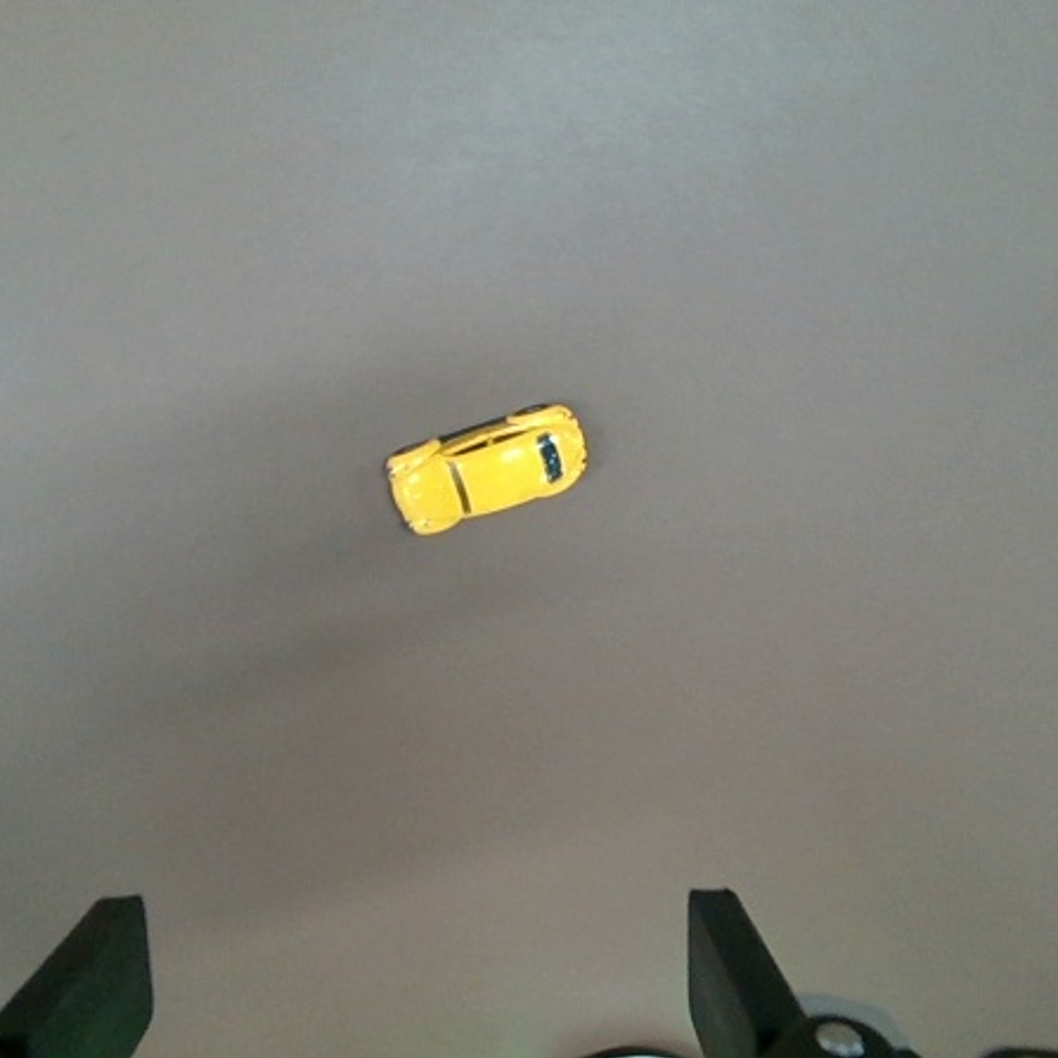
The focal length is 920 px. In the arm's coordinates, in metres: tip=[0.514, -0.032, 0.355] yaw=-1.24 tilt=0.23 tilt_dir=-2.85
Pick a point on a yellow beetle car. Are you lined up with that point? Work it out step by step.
Yellow beetle car: at (529, 455)
Going straight down, the gripper lands at: (460, 470)
Offset right in the image ≈ 0.035 m
Offset up in the image ≈ 0.007 m
Image right, in the arm's axes = (cos(yaw), sin(yaw)) = (cos(-1.24), sin(-1.24)) = (0.325, -0.946)
Image up, in the arm's axes = (-sin(yaw), cos(yaw)) = (0.946, 0.325)
Move = offset right × image right + offset up × image up = 0.035 × (0.325, -0.946) + 0.007 × (0.946, 0.325) = (0.018, -0.031) m
Goal = tip + move = (0.514, -0.032) + (0.018, -0.031) = (0.532, -0.063) m
Distance to move = √(0.018² + (-0.031)²) = 0.036 m
Lined up (within 0.02 m)? 0.036 ≥ 0.02, so no
